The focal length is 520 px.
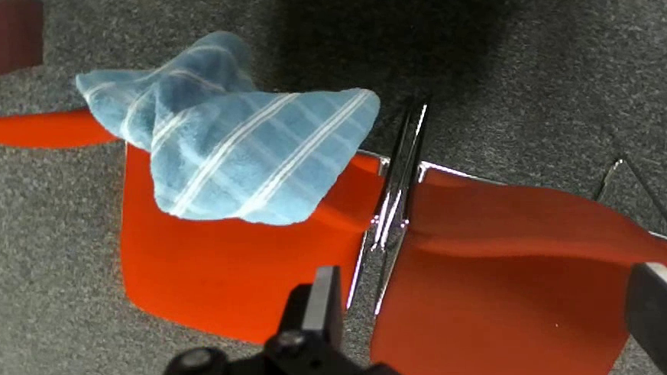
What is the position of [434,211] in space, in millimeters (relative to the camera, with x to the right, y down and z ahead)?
(128, 30, 653)

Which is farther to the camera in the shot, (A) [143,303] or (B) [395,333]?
(A) [143,303]

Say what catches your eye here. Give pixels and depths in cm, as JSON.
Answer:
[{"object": "bright red chair", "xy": [231, 269], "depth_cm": 96.2}]

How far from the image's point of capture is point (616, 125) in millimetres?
1163

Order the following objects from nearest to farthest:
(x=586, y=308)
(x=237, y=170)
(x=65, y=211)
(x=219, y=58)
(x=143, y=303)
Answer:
(x=237, y=170)
(x=219, y=58)
(x=586, y=308)
(x=143, y=303)
(x=65, y=211)

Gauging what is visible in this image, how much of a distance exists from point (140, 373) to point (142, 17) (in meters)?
1.105

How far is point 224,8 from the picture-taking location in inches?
49.44

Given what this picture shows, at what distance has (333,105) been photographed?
25.51 inches

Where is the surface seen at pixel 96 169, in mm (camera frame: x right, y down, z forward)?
(-634, -47, 1480)

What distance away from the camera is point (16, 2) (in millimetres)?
1269

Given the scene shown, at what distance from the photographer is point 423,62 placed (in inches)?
47.37

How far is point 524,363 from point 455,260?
246 millimetres

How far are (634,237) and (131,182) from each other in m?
0.799

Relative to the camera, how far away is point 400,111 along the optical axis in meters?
1.253

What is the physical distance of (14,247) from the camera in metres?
1.635

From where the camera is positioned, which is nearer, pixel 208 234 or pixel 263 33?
pixel 208 234

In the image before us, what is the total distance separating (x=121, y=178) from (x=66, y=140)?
93.7 centimetres

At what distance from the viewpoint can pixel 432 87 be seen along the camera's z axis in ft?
3.996
